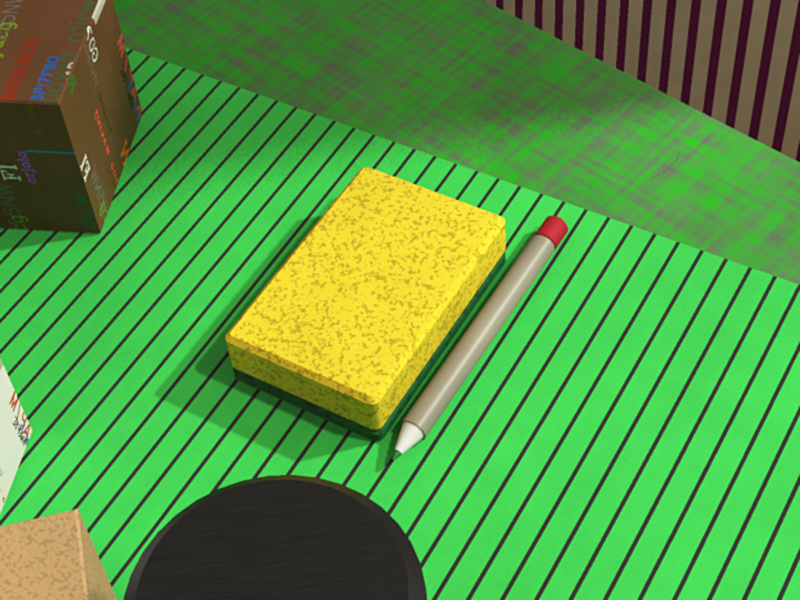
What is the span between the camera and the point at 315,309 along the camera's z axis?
1.705 feet

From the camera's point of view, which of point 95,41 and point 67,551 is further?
point 95,41

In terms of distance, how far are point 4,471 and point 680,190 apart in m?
0.277

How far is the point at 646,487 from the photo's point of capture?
49.3 centimetres

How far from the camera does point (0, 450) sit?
0.497 m

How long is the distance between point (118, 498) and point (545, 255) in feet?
0.590

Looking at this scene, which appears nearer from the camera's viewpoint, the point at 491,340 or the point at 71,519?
the point at 71,519

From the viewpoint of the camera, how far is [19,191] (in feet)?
1.870

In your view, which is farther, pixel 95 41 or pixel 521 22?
pixel 521 22

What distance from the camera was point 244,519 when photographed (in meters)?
0.366

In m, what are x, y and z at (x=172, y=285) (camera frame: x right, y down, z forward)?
(-0.087, -0.006, 0.564)

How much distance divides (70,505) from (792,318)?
0.870ft

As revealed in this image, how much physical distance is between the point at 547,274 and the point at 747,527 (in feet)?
0.416

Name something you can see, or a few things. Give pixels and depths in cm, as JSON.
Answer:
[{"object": "sponge", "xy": [368, 302], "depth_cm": 52.0}]

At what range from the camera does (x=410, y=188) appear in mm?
555

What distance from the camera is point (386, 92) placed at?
0.628 metres

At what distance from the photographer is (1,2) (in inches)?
22.44

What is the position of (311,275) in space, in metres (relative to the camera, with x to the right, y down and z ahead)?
(-0.032, -0.009, 0.530)
